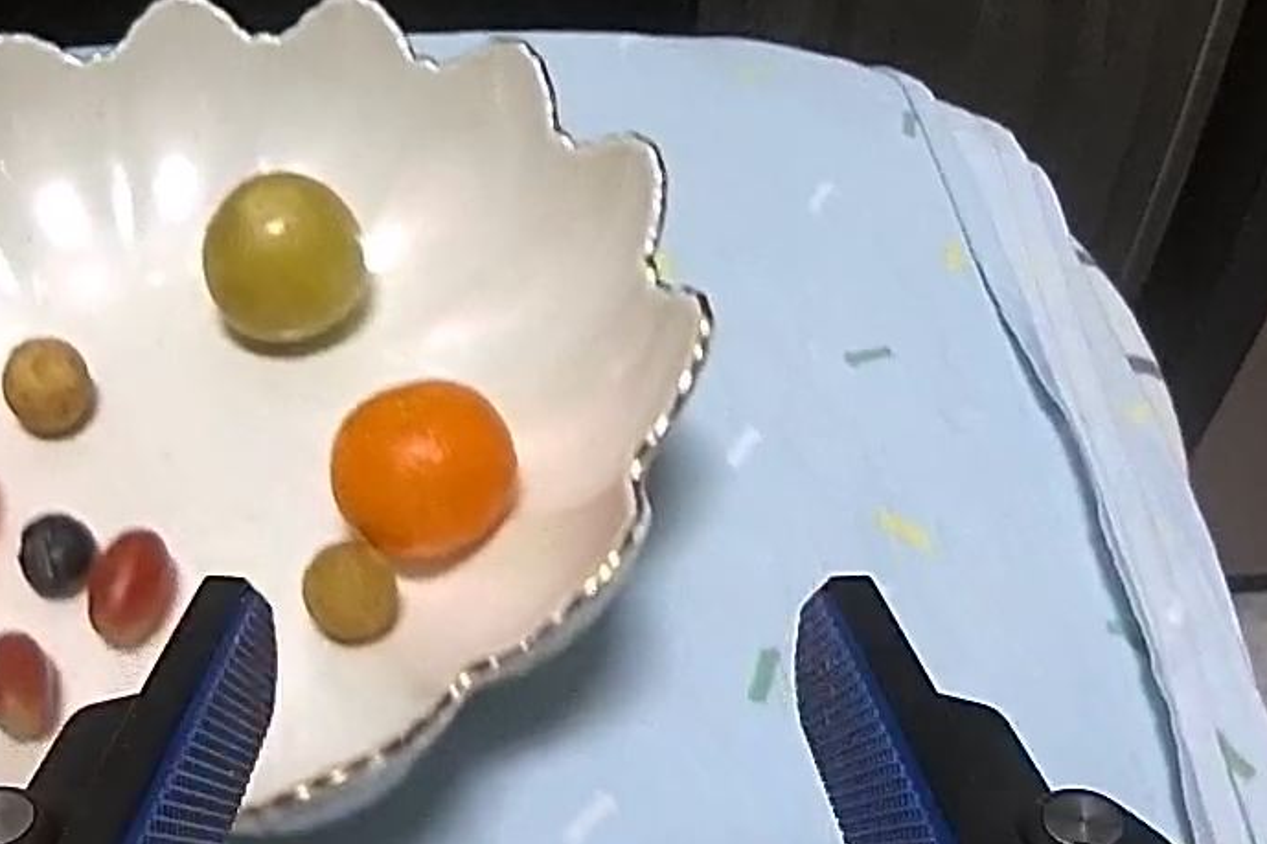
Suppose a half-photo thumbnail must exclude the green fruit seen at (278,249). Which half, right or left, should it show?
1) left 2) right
2
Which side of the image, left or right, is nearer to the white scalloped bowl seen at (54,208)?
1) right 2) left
2
